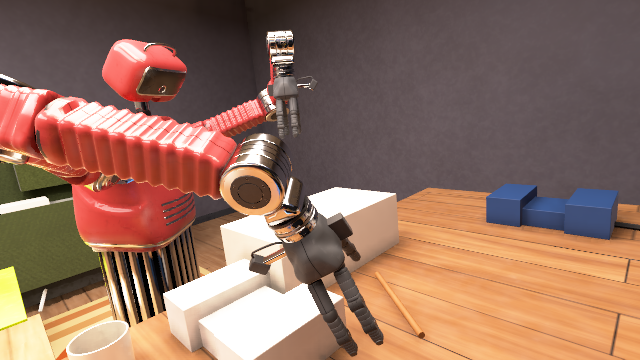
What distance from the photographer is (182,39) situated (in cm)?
375.4

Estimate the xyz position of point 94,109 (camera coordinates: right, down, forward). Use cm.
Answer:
(-24.4, -7.6, 36.4)

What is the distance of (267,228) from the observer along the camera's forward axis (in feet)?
2.364

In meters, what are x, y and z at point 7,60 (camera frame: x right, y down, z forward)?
(-2.571, -0.983, 2.767)

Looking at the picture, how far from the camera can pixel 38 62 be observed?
2.904m

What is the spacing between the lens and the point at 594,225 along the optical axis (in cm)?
81.8

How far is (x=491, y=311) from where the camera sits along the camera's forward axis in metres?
0.587

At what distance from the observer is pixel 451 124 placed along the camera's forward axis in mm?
2747

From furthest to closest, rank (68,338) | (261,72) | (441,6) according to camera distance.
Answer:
(261,72) > (441,6) > (68,338)

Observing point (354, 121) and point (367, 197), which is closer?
point (367, 197)

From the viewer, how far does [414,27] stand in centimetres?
279.4

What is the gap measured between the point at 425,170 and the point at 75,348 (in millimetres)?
2834

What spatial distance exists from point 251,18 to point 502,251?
14.089ft

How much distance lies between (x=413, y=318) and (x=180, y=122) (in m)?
3.763

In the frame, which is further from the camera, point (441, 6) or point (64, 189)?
point (64, 189)

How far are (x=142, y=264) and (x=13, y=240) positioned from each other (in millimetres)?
1951

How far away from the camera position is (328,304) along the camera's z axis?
412mm

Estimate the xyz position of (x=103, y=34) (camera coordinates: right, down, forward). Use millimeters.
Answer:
(-2077, -1396, 3226)

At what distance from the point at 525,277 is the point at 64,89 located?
12.295 ft

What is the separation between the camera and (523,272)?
70.2 centimetres

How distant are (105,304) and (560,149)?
3.254 meters

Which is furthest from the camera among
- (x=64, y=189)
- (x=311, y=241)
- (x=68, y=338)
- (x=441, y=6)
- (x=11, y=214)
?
(x=64, y=189)

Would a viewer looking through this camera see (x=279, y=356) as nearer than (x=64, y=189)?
Yes
